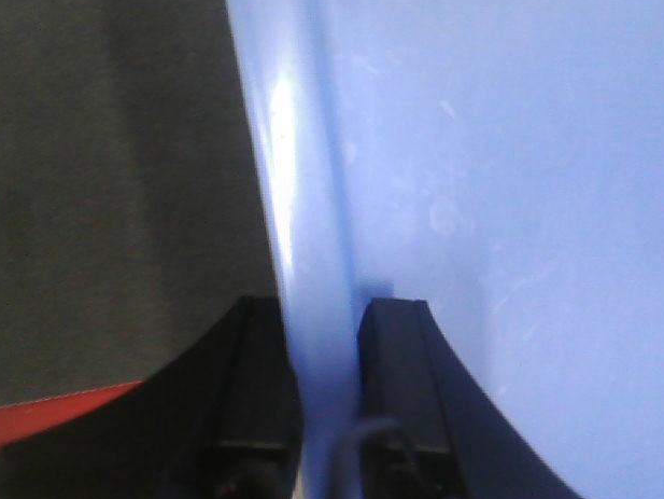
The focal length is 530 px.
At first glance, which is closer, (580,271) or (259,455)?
(259,455)

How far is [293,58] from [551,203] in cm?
7.6

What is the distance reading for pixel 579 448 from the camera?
0.527 feet

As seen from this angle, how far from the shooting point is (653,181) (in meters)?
0.147

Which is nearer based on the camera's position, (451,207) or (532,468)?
(532,468)

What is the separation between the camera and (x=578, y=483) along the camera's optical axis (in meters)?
0.165

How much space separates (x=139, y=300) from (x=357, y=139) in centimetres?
18.8

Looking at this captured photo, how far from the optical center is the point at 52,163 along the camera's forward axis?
0.283 meters

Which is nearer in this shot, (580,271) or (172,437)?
(172,437)

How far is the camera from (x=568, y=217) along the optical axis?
0.458 ft

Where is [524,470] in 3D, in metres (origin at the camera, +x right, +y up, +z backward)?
(0.023, -0.026, -0.066)

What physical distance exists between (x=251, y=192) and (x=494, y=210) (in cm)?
18.6

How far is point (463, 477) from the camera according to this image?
63 mm

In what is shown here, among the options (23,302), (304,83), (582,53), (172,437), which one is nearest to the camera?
(172,437)

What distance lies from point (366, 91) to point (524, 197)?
0.161 feet

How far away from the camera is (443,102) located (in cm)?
12.9

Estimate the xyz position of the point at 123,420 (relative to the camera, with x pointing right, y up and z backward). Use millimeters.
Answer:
(-27, -22, -69)

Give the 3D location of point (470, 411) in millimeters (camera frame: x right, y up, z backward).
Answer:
(20, -23, -78)

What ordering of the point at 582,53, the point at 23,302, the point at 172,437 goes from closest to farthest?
1. the point at 172,437
2. the point at 582,53
3. the point at 23,302

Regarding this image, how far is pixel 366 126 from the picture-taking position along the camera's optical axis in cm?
14.2

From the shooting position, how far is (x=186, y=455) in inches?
2.48

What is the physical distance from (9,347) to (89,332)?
43 millimetres

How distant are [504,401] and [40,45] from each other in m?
0.293
